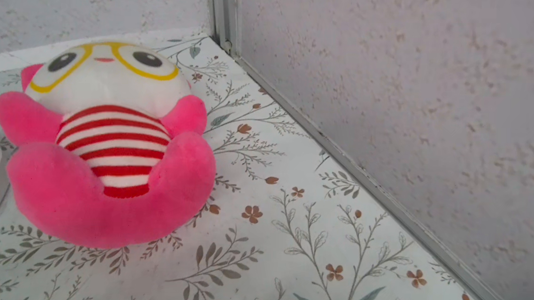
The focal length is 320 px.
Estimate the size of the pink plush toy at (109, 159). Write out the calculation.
Real size ≈ 15.5 cm
Opposite edges: (89, 44), (125, 245)
Apparent size = √((125 - 89)² + (245 - 44)²) = 204 px
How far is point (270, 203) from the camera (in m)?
0.271
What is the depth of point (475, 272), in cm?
29.6
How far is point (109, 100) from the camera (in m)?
0.230
